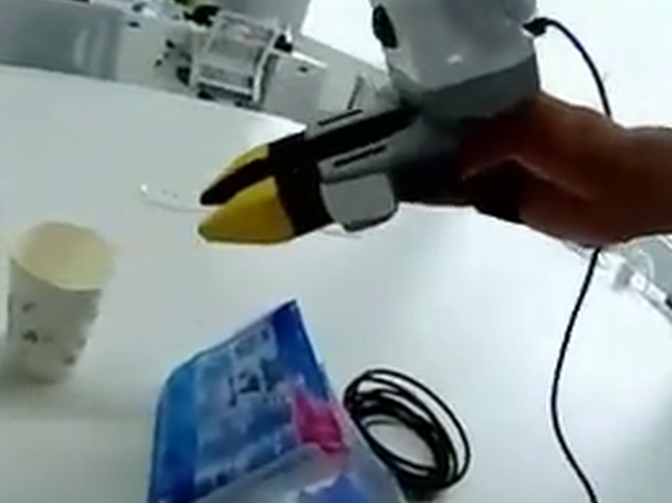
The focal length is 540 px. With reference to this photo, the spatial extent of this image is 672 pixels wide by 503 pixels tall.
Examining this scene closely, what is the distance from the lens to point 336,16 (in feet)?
13.525

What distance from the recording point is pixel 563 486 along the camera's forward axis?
427 millimetres

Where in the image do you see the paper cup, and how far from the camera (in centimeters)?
(60, 297), 25.3 centimeters

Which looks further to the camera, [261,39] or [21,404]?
[261,39]

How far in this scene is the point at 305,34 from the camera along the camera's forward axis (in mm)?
4384

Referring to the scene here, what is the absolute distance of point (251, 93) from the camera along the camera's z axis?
11.180 feet

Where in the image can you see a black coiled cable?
[407, 430]

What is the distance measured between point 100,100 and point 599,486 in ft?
3.069

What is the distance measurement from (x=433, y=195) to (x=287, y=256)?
34.9cm

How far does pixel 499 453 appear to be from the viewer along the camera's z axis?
0.430 metres

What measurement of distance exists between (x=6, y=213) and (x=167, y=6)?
339.4 centimetres

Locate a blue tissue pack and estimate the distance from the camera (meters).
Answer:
[249, 432], 0.248 meters

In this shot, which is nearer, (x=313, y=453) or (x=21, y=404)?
(x=313, y=453)

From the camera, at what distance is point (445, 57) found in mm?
220

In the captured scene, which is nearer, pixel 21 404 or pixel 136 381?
pixel 21 404

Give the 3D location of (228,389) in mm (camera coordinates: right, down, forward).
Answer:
(-57, 75, 282)

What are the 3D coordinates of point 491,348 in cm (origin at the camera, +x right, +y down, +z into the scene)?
(18.7, 10.8, 60.8)

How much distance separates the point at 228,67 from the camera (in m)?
3.301

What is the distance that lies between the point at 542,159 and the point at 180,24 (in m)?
3.349

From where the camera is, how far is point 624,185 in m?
0.235
